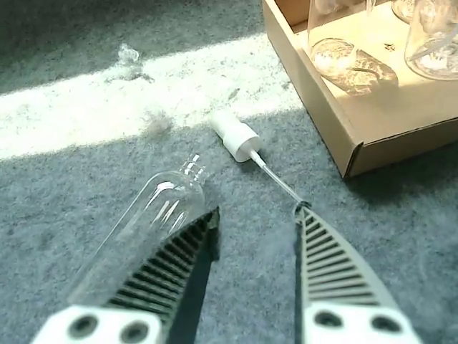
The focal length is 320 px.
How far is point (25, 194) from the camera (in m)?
0.248
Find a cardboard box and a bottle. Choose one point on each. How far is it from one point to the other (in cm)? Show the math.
Cardboard box: pixel (404, 116), depth ≈ 22.7 cm
Bottle: pixel (170, 201), depth ≈ 22.7 cm
Difference in the image plane ≈ 17.4 cm
Depth difference = 22.7 - 22.7 = 0.0 cm
Distance = sqrt(difference in the image plane^2 + depth difference^2) = sqrt(17.4^2 + 0.0^2) = 17.4 cm
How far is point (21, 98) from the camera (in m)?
0.295
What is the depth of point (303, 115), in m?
0.240
